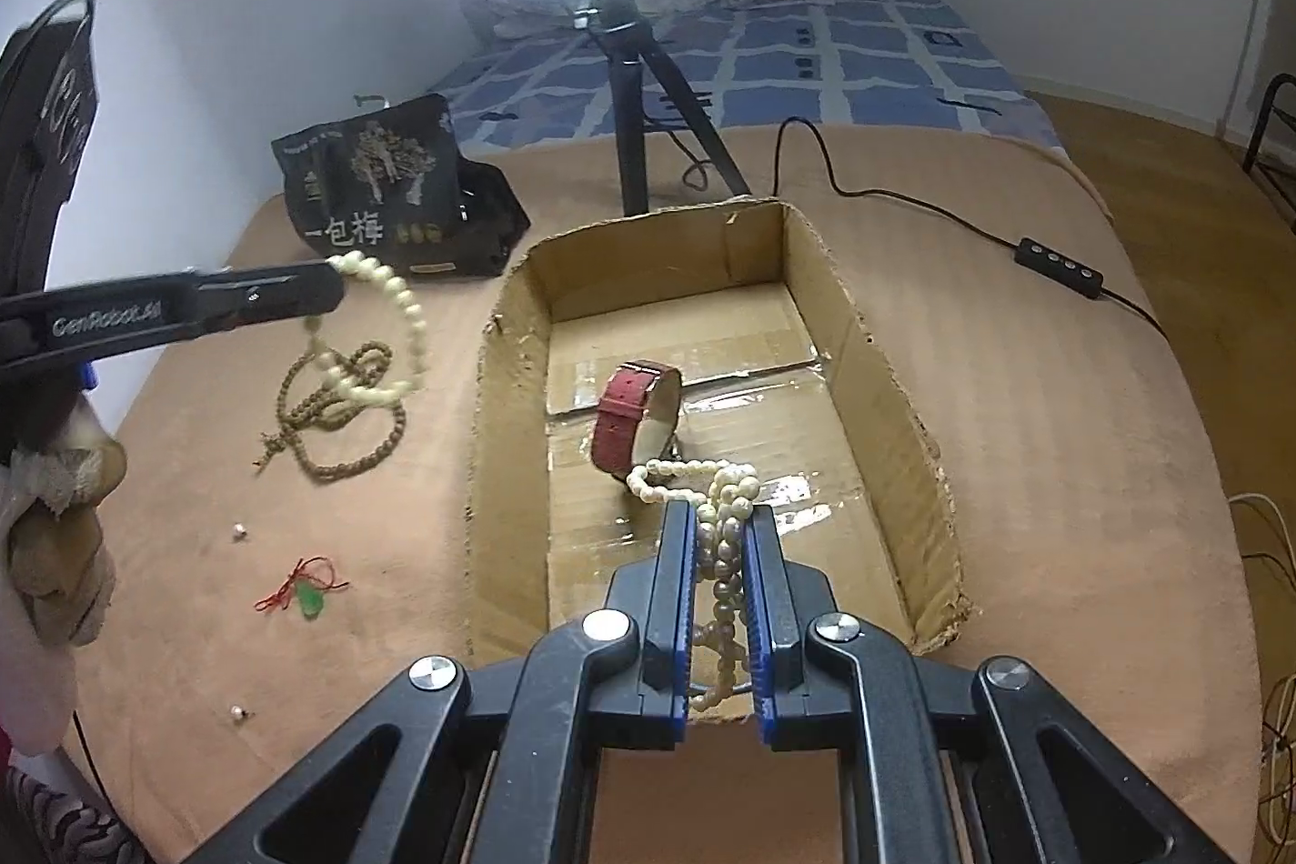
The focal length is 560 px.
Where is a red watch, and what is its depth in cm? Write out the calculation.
Position in the image: (640, 401)
Opposite edges: (624, 478), (648, 361)
Size in pixels = √((648 - 624)² + (478 - 361)²) = 119 px
Physical size ≈ 5.2 cm
Distance = focal length · physical size / size in pixels = 560 · 5.2 / 119 = 24.5 cm
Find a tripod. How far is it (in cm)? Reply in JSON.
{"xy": [625, 36], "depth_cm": 29.8}
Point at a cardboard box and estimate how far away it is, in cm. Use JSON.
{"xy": [731, 295], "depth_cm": 35.4}
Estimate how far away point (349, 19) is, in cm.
65.0
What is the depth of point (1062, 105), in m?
1.283
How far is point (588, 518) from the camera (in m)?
0.261
